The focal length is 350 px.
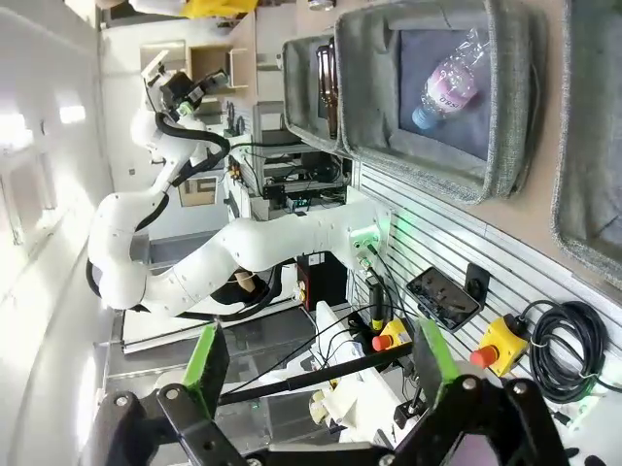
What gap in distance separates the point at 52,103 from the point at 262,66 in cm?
272.9

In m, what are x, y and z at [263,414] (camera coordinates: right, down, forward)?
(-0.419, 1.528, 2.820)

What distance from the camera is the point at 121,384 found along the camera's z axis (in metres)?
2.861

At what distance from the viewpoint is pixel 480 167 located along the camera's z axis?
0.391 metres

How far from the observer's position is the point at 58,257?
2.894 meters

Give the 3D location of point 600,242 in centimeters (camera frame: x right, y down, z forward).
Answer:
(25.6, 0.1, 23.6)

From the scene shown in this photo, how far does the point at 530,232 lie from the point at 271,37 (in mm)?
2189

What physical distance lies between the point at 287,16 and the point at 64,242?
3055 mm

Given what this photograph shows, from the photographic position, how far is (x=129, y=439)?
7.8 centimetres

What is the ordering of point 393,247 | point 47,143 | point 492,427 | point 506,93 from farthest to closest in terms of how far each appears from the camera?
1. point 47,143
2. point 393,247
3. point 506,93
4. point 492,427

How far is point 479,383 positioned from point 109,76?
224.79 inches

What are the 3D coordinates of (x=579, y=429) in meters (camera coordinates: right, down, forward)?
(0.350, 0.247, 0.309)

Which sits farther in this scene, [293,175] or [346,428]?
[293,175]

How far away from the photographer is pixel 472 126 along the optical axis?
386 mm

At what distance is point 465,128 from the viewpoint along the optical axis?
400mm

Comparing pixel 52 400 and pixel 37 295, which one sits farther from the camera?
pixel 37 295

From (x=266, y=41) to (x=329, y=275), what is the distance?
5.290ft

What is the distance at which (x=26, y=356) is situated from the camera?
6.470ft

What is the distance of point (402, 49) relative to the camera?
47.6 cm

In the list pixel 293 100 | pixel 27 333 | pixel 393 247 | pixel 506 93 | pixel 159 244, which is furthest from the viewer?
pixel 159 244

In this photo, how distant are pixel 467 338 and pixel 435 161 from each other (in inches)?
15.92

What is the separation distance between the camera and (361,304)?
1.080 meters
